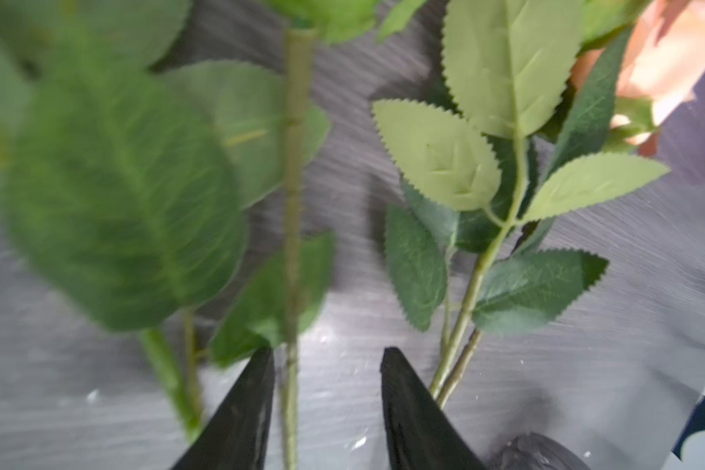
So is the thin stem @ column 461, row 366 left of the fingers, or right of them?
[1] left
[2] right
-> [2] right
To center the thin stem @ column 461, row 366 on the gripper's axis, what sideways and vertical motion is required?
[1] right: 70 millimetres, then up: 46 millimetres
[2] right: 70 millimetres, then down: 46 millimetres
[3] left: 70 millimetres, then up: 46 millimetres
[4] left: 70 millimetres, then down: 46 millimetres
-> [2] right: 70 millimetres, then down: 46 millimetres
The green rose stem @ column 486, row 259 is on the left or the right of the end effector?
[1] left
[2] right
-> [2] right
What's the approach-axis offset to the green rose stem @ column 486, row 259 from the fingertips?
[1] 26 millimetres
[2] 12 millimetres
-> [1] 26 millimetres
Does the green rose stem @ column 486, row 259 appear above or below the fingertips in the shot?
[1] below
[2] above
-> [2] above
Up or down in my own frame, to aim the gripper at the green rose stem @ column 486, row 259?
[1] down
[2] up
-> [2] up
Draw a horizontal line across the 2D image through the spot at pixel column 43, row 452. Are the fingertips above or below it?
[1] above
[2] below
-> [1] above
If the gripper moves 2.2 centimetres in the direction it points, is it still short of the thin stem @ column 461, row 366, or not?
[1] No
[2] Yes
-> [2] Yes
